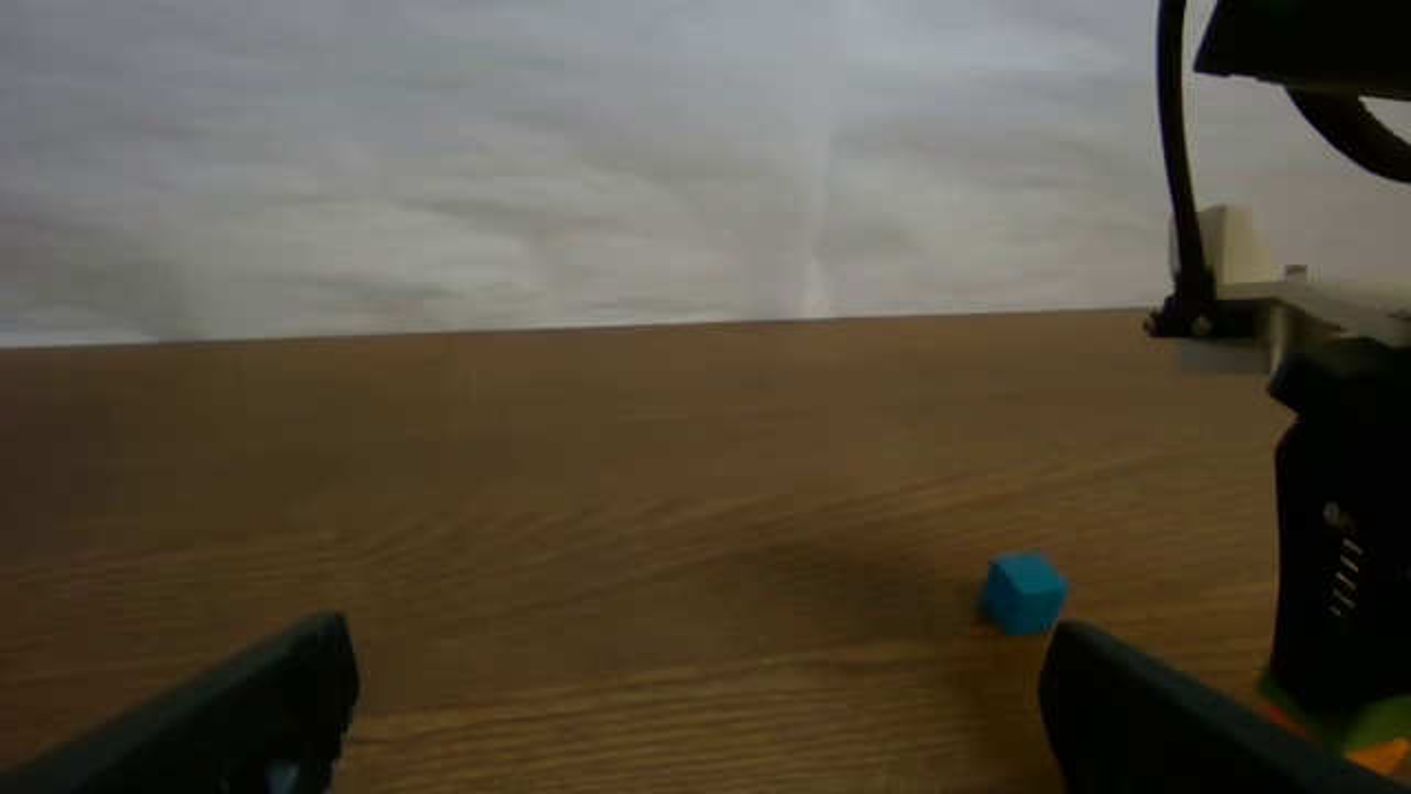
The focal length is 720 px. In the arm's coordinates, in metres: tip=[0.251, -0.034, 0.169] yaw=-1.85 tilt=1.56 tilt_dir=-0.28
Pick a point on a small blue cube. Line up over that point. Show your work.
Small blue cube: pixel (1021, 594)
Going straight down, the gripper lands: below the image
Error right in the image ~ 0.152 m
Error up in the image ~ 0.195 m
Image right, in the arm's axes = (cos(yaw), sin(yaw)) = (cos(-1.85), sin(-1.85)) = (-0.276, -0.961)
Image up, in the arm's axes = (-sin(yaw), cos(yaw)) = (0.961, -0.276)
Move = error right * image right + error up * image up = 0.152 * (-0.276, -0.961) + 0.195 * (0.961, -0.276) = (0.145, -0.200) m
Goal = tip + move = (0.251, -0.034) + (0.145, -0.200) = (0.396, -0.234) m
Length of the move = sqrt(0.145**2 + (-0.200)**2) = 0.247 m
Lined up before moving (within 0.02 m)? 0.247 >= 0.02, so no
